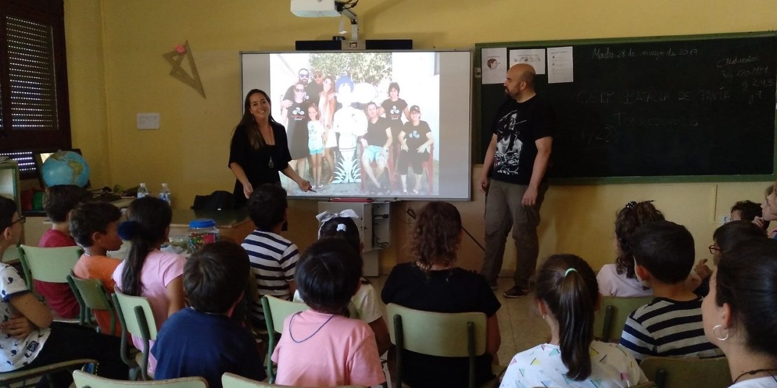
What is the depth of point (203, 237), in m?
2.83
